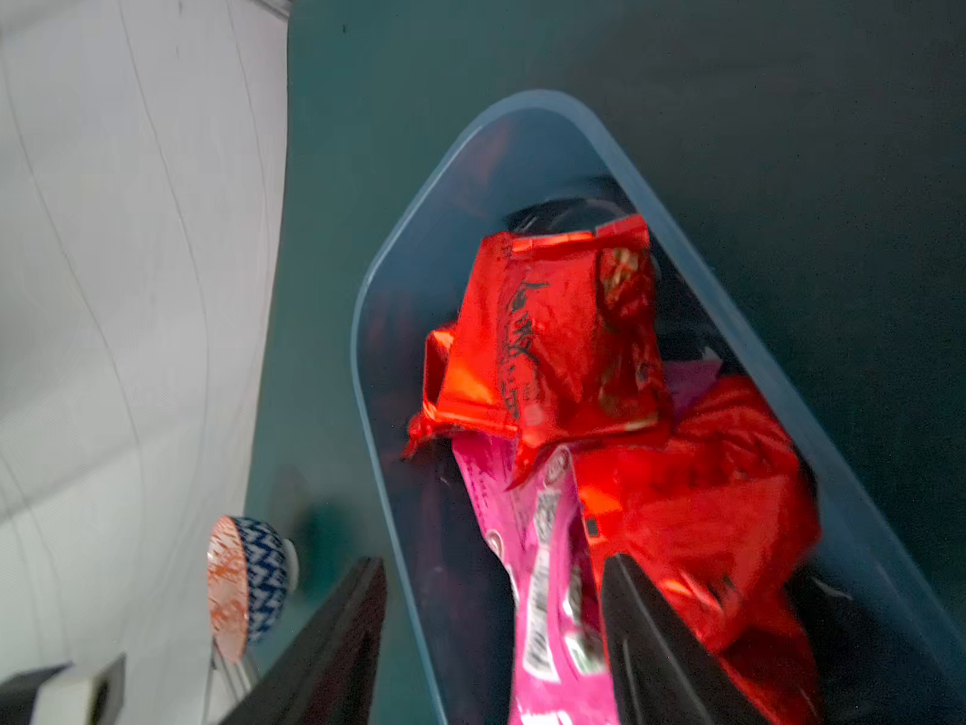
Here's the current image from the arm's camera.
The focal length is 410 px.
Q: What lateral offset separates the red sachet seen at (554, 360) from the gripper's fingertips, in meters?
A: Close to 0.020 m right.
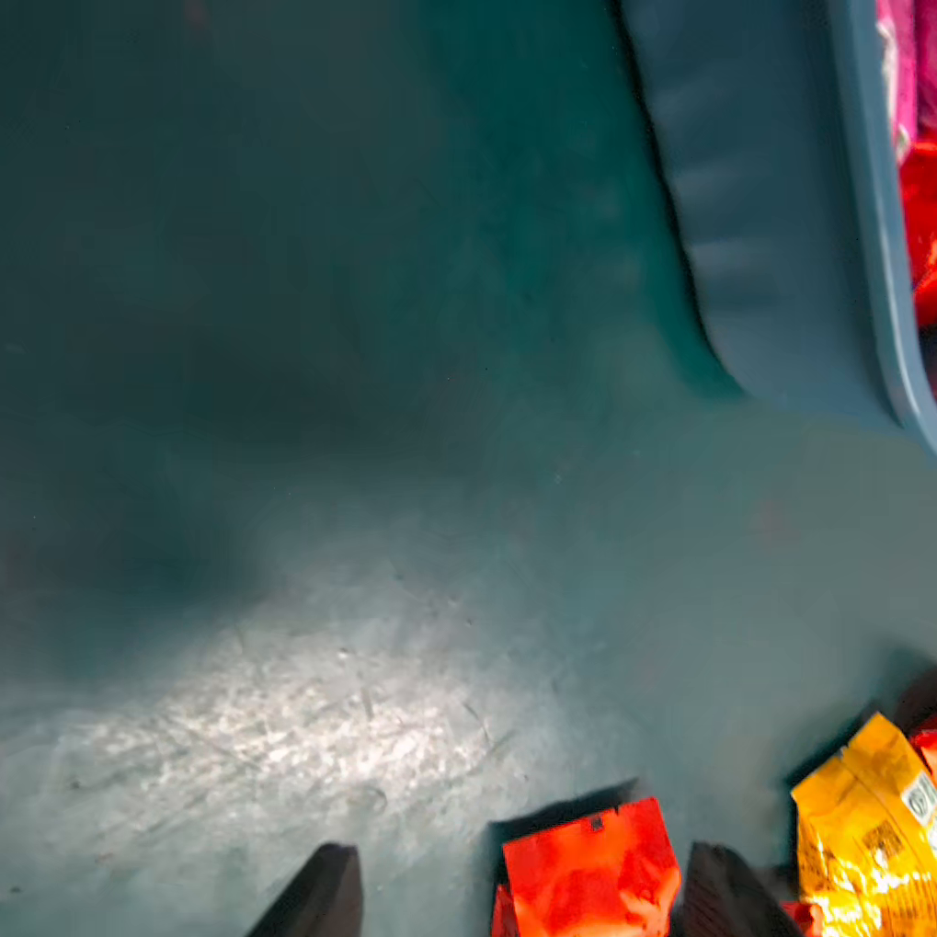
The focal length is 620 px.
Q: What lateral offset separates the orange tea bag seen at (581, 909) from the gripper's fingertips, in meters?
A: Close to 0.014 m right.
